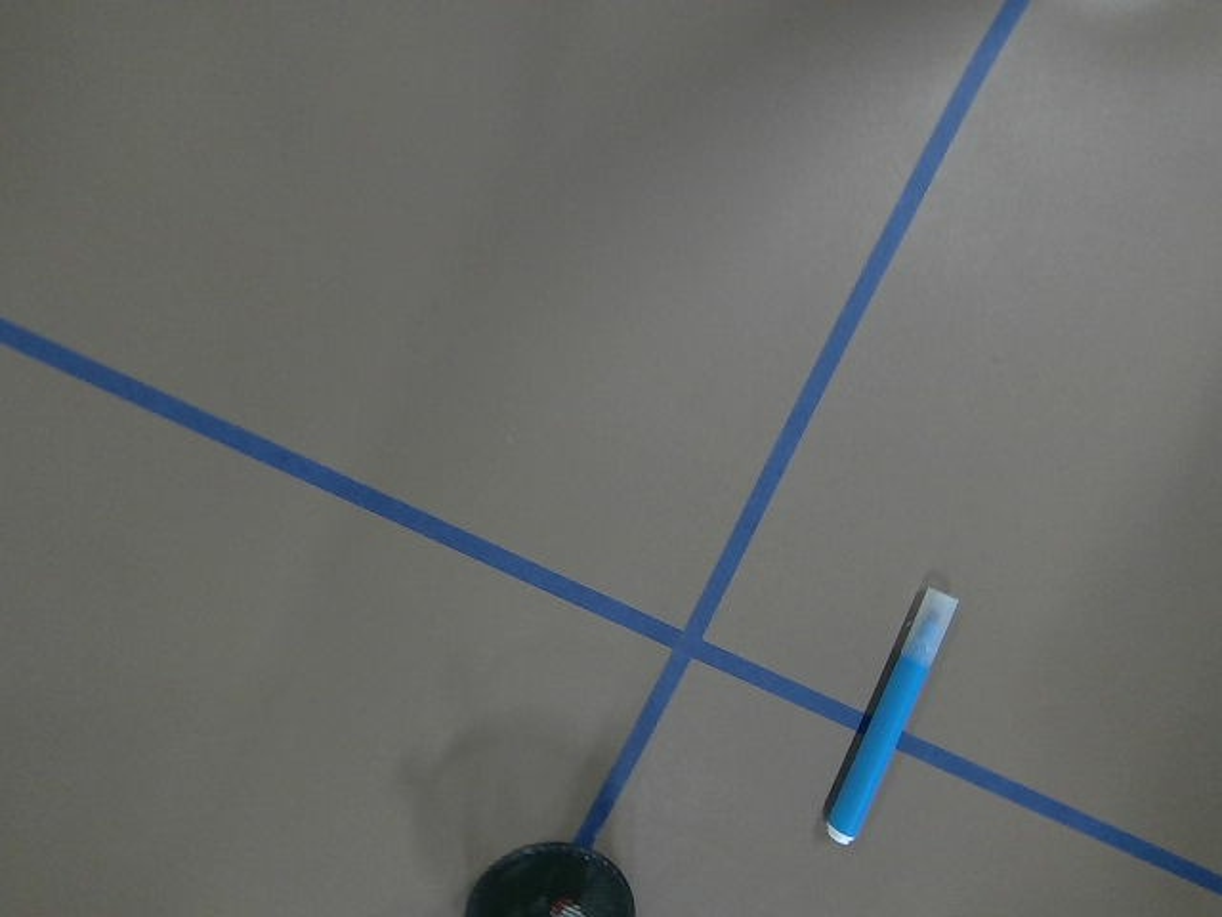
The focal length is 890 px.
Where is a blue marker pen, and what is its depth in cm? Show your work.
Pixel: (936, 612)
Endpoints: (837, 840), (943, 595)
Span in pixels = √((943 − 837)² + (840 − 595)²) = 267 px
True span ≈ 13.1 cm
Depth = focal length × true span / span in pixels = 890 × 13.1 / 267 = 43.7 cm
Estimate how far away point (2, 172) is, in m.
0.361
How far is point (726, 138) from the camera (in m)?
0.395
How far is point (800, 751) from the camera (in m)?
0.437
